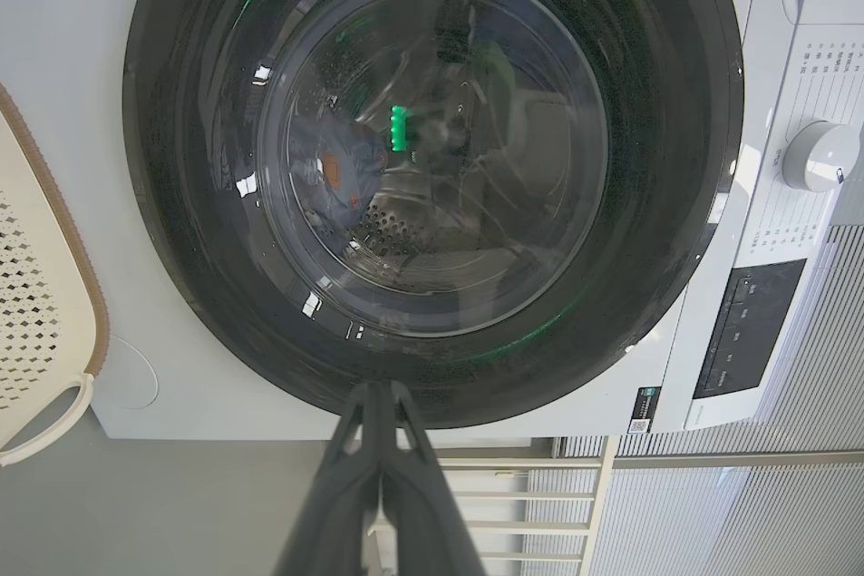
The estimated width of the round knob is 5 cm.
